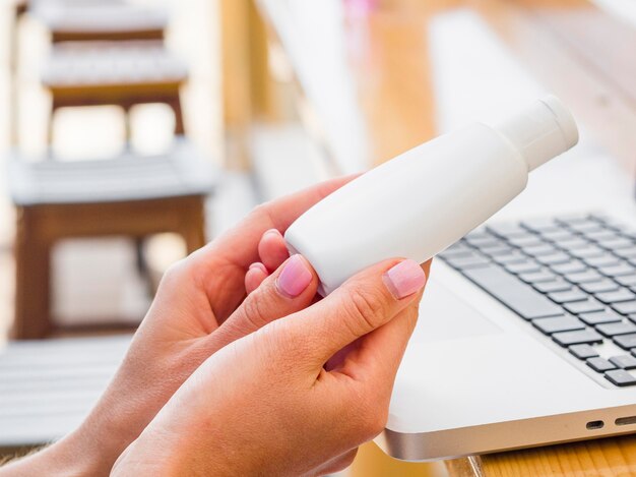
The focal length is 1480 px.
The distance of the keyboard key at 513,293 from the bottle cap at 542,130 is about 10.5cm.
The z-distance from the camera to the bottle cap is 65.4cm.
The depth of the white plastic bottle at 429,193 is 63.4cm.
